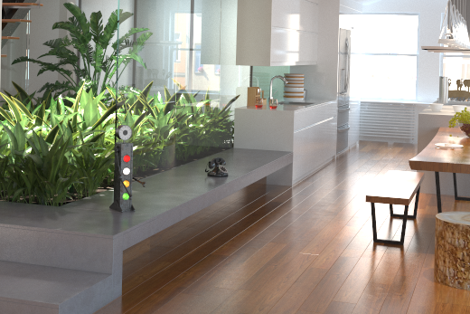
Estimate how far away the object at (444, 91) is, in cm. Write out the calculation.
Edges: (444, 76), (443, 104)
Actual span ≈ 36.0 cm
Span in pixels = √((444 - 443)² + (104 - 76)²) = 28 px
Focal length ≈ 800 px
Distance from the camera = focal length × actual span / span in pixels = 800 × 36.0 / 28 = 1028.6 cm
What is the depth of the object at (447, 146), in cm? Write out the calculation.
Edges: (435, 145), (463, 147)
Actual span ≈ 22.6 cm
Span in pixels = √((463 - 435)² + (147 - 145)²) = 28 px
Distance from the camera = focal length × actual span / span in pixels = 800 × 22.6 / 28 = 645.7 cm
